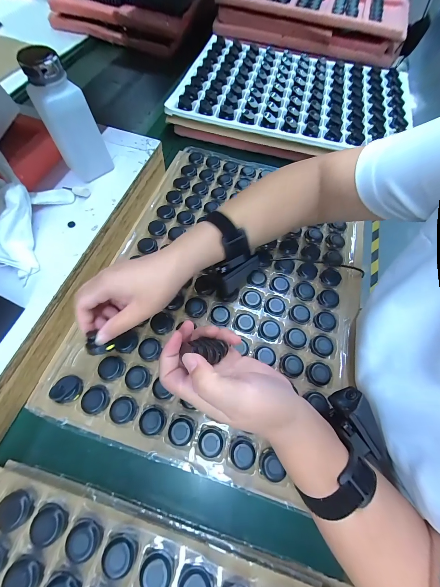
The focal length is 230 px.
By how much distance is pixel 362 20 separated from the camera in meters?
0.556

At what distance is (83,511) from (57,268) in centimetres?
26.0

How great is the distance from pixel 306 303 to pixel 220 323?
0.131 m

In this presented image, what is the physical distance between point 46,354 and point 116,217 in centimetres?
20.8

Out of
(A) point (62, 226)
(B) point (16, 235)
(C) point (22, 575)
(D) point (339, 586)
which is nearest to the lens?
(C) point (22, 575)

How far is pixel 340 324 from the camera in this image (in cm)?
33.1

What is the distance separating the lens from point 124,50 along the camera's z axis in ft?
2.264

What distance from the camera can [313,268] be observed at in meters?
0.371

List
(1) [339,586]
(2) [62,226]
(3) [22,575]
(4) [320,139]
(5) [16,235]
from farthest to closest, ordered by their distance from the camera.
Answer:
1. (4) [320,139]
2. (2) [62,226]
3. (5) [16,235]
4. (1) [339,586]
5. (3) [22,575]

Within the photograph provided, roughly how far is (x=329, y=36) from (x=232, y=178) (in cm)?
50.8

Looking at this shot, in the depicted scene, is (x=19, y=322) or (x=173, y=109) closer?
(x=19, y=322)

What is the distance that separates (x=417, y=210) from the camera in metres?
0.236

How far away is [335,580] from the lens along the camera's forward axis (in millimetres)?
229

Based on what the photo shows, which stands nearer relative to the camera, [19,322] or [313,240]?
[19,322]

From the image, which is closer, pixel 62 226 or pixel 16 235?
pixel 16 235

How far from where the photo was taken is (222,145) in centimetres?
49.8

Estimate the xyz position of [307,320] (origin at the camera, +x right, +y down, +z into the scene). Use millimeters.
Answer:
(124, 39, 333)

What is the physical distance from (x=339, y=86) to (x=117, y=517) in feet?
2.747

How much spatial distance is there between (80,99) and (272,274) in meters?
0.336

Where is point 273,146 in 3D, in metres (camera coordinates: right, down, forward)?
(0.110, -0.299, 0.476)

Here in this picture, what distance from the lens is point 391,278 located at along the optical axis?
0.282 m

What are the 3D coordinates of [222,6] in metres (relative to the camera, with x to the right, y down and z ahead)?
(0.006, -0.756, 0.617)

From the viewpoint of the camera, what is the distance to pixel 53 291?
280 millimetres
